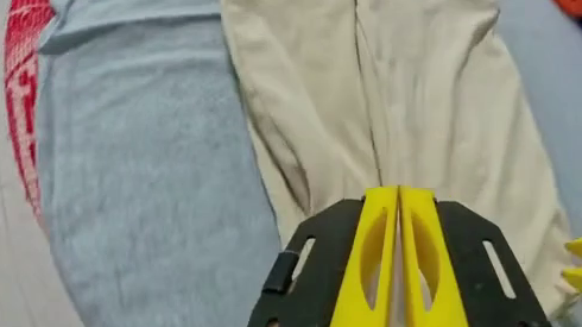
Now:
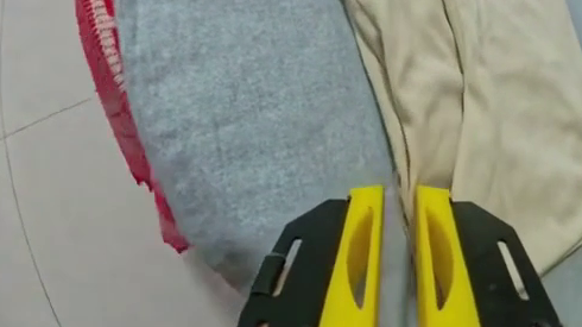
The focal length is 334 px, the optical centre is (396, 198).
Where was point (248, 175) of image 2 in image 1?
[148, 319]
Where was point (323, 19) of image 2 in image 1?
[219, 154]
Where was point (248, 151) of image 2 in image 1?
[147, 298]
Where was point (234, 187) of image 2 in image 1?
out of view
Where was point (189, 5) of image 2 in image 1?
[96, 154]
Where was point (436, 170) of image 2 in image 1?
hidden
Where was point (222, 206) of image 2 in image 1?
out of view
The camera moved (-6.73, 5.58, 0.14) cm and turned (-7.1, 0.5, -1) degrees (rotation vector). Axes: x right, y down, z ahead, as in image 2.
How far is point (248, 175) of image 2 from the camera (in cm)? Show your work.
Match in image 1: (148, 319)
Lens distortion: too large to triangulate
Depth: about 14.9 cm
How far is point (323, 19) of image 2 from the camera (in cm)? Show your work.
Match in image 1: (219, 154)
Lens distortion: too large to triangulate
Depth: about 18.4 cm
